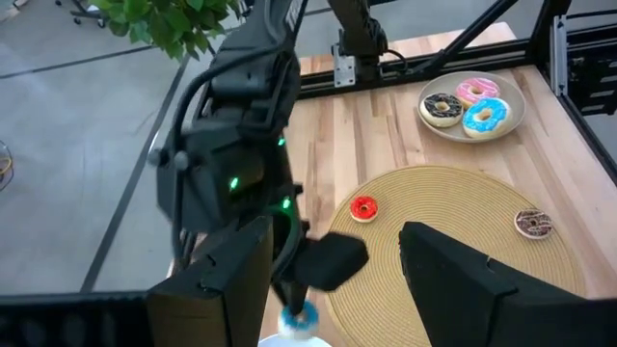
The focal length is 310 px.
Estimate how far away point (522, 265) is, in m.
0.45
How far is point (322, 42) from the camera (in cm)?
253.2
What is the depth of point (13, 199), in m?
2.18
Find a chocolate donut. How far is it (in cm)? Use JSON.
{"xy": [532, 221], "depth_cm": 47.2}
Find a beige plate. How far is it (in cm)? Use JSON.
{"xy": [444, 83], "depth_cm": 67.0}
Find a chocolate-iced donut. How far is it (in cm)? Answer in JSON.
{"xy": [442, 110], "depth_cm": 61.8}
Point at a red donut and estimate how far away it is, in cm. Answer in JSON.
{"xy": [362, 206], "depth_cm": 55.1}
